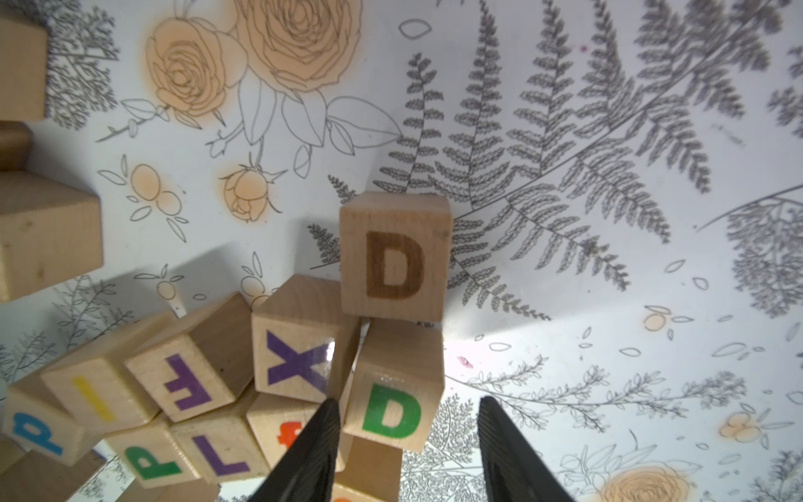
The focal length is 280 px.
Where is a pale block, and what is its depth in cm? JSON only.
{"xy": [305, 333], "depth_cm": 8.7}
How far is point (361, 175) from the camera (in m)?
0.099
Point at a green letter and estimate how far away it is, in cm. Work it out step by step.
Position in the image: (383, 394)
Opposite edges: (367, 406), (419, 421)
Size in pixels = sqrt((419 - 367)**2 + (421 - 406)**2) = 54 px
Real size ~ 1.8 cm
Distance = focal length * real size / size in pixels = 280 * 1.8 / 54 = 9.3 cm
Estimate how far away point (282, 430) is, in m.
0.099
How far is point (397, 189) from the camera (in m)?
0.099
